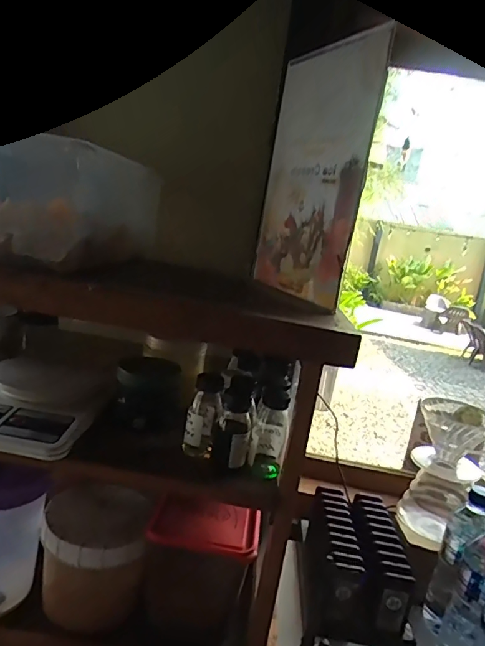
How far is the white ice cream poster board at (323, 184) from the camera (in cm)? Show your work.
Opposite edges: (390, 19), (332, 311)
Physical size ~ 36.3 cm
Apparent size = sqrt((390 - 332)**2 + (311 - 19)**2) = 298 px
Focal length ~ 480 px
Depth = focal length * physical size / apparent size = 480 * 36.3 / 298 = 58.5 cm
